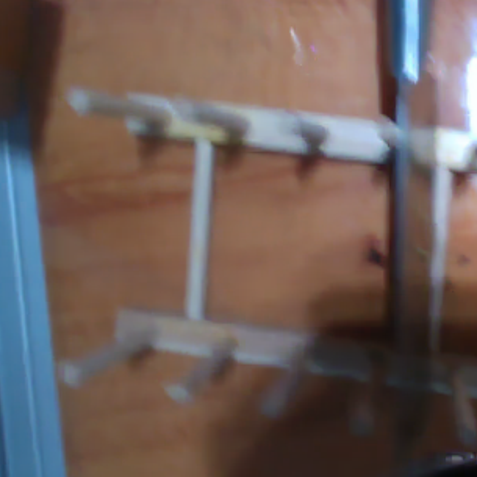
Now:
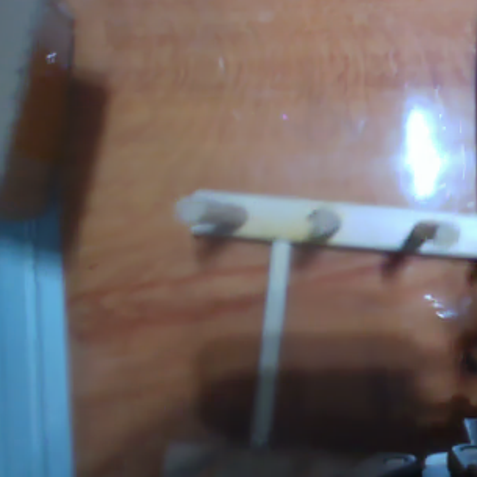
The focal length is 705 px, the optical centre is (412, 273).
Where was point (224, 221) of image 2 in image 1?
[153, 122]
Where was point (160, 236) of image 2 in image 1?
[109, 137]
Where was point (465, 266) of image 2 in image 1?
[369, 170]
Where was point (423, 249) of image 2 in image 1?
[323, 152]
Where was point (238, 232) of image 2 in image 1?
[168, 132]
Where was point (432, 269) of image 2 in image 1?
[341, 172]
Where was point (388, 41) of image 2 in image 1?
out of view
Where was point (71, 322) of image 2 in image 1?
[41, 208]
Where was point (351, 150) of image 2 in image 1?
[268, 63]
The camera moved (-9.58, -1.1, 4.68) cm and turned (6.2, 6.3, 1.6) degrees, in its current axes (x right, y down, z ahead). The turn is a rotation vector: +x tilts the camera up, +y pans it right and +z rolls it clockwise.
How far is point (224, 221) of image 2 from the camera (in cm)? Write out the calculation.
Match in image 1: (153, 122)
Lens distortion: small
Corrected for the turn = (153, 122) rotated by (-6.2, -6.3, -1.6) degrees = (63, 204)
Shift in x = 63 − 224 = -161 px
Pixels from centre = 63 − 412 = -349 px
Depth = (focal length × move right − pixels from centre × move ahead) ÷ shift = (705 × (-9.58) − (-349) × 4.68) ÷ (-161) = (-6753.9 − (-1633.32)) ÷ (-161) = -5120.58 ÷ (-161) = 31.8 cm
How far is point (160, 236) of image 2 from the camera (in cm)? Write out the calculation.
Match in image 1: (109, 137)
Lens distortion: small
Corrected for the turn = (109, 137) rotated by (-6.2, -6.3, -1.6) degrees = (15, 219)
Shift in x = 15 − 160 = -145 px
Pixels from centre = 15 − 412 = -397 px
Depth = (focal length × move right − pixels from centre × move ahead) ÷ shift = (705 × (-9.58) − (-397) × 4.68) ÷ (-145) = (-6753.9 − (-1857.96)) ÷ (-145) = -4895.94 ÷ (-145) = 33.8 cm
